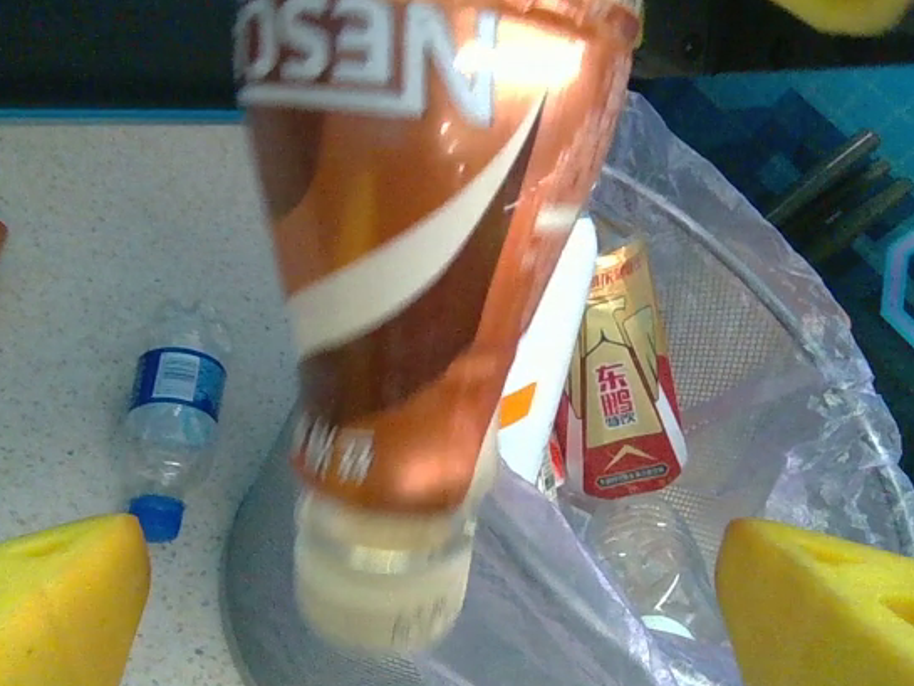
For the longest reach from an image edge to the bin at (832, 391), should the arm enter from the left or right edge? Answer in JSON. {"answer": "left"}
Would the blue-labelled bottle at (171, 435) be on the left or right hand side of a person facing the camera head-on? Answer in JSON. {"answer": "right"}
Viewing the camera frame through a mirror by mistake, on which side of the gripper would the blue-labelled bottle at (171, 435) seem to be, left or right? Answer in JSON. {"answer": "right"}
